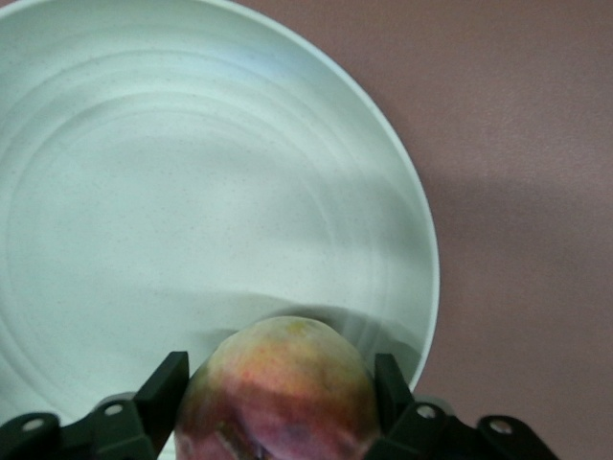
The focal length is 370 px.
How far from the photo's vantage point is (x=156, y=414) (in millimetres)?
120

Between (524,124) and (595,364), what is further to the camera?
(595,364)

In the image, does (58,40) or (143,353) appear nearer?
(58,40)

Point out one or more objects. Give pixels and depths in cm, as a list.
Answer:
- plate (173,192): 16.3 cm
- peach (277,394): 12.0 cm

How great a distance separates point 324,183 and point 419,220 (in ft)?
0.140

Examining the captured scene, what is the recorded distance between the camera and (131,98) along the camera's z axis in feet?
0.503

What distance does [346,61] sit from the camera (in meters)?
0.152

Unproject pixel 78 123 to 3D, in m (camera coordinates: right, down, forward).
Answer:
(-0.098, -0.046, 0.155)

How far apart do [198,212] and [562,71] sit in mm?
164

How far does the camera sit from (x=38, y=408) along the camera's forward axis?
183mm

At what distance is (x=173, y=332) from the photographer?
7.01 inches

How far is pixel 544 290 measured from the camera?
0.170 meters

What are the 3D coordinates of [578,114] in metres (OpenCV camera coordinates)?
(0.112, -0.049, 0.153)

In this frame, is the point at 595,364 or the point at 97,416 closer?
the point at 97,416

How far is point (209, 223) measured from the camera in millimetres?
166

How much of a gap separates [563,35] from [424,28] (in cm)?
5.5

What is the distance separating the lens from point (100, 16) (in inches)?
5.40

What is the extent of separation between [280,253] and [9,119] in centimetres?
12.6
